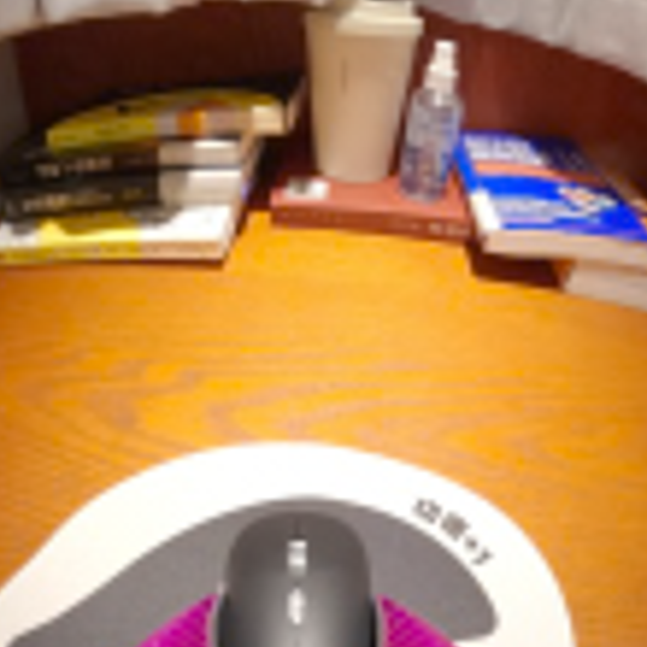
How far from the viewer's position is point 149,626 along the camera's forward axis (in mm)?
176

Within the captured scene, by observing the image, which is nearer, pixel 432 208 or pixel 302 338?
pixel 302 338

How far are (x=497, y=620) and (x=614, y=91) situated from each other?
52.7 centimetres

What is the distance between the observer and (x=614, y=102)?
456mm

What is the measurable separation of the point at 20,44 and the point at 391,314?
0.507 meters

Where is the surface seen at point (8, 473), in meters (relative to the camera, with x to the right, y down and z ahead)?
(-0.168, 0.075, 0.229)

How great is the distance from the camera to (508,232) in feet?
1.137

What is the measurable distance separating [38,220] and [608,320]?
46.6 centimetres

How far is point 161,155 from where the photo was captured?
0.370 meters

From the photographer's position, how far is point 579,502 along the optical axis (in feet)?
0.771

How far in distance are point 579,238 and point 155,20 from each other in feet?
1.451

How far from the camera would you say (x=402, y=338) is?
321mm

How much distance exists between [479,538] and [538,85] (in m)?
0.457

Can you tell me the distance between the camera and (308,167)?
453 mm

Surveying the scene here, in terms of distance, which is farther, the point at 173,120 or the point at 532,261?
the point at 532,261

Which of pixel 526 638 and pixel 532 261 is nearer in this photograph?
pixel 526 638

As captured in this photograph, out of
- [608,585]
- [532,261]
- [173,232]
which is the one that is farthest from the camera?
[532,261]

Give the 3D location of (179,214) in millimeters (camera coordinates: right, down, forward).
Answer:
(-107, -85, 376)

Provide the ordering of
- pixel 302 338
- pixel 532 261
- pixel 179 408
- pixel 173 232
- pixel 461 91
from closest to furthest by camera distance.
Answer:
pixel 179 408 < pixel 302 338 < pixel 173 232 < pixel 532 261 < pixel 461 91

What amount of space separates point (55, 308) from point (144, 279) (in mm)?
68

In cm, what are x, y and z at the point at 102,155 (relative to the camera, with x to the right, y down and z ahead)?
(-17.2, -14.1, 37.2)

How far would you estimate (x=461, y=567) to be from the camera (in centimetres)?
20.4

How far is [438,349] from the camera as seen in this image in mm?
315
